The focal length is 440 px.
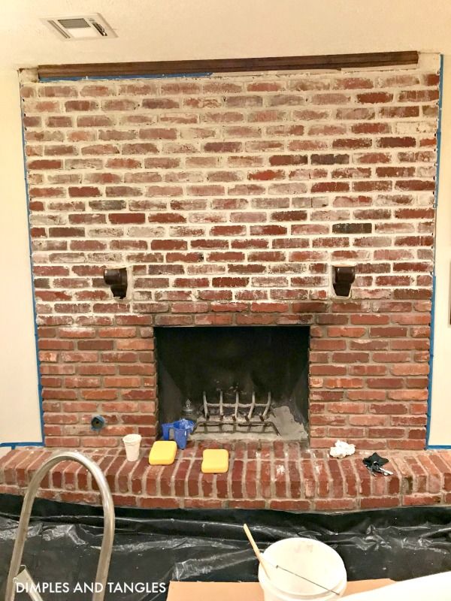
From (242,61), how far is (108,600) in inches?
93.0

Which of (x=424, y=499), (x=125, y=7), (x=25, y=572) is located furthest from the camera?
(x=424, y=499)

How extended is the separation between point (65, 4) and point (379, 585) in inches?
94.2

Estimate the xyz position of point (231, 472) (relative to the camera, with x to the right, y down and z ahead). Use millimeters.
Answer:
(27, 838, 2133)

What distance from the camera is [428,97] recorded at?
2.07 meters

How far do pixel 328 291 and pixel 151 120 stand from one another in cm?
122

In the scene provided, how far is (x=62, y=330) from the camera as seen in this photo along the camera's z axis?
90.5 inches

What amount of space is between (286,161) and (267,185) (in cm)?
15

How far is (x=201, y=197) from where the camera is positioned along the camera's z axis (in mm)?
2189

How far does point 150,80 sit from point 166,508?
2.07 m

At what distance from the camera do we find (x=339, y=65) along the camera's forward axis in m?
2.07

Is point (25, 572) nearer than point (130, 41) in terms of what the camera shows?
Yes

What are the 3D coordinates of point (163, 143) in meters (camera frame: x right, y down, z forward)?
(-0.31, -0.77, 2.17)

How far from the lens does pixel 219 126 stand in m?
2.15

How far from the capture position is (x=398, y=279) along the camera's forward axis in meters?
2.19

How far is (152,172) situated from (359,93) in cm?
107

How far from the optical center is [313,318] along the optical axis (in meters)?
2.24

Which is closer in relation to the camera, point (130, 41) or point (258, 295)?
point (130, 41)

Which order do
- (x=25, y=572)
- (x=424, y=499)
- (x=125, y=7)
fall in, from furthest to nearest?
(x=424, y=499) → (x=125, y=7) → (x=25, y=572)

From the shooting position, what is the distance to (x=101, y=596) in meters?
1.09

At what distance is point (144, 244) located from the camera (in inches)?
87.6

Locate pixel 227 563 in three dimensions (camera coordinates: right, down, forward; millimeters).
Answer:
(8, 1110, 1851)

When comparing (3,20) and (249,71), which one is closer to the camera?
(3,20)
